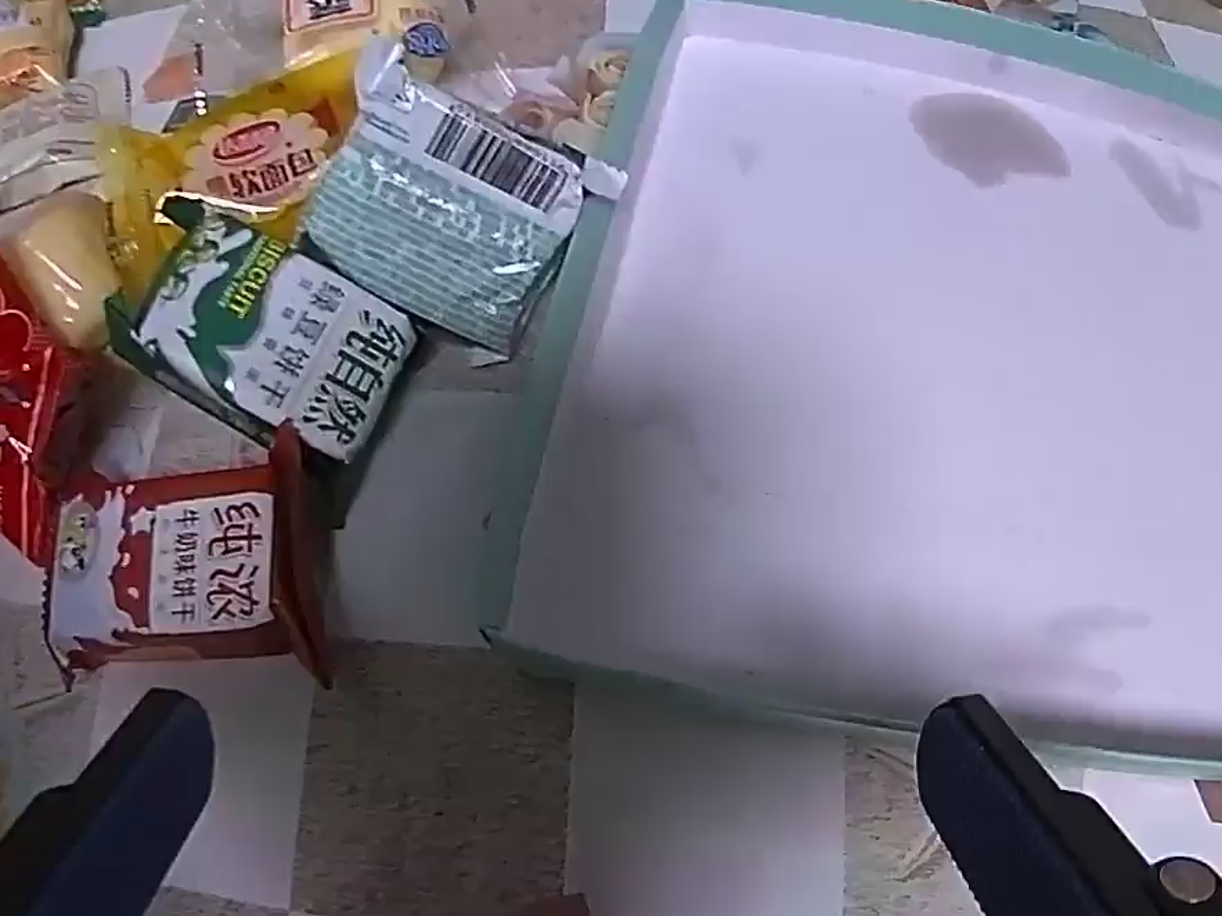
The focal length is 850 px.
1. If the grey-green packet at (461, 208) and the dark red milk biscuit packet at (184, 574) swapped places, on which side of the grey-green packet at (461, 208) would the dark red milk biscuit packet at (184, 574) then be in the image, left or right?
right
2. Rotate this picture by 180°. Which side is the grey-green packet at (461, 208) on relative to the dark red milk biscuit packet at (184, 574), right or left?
left
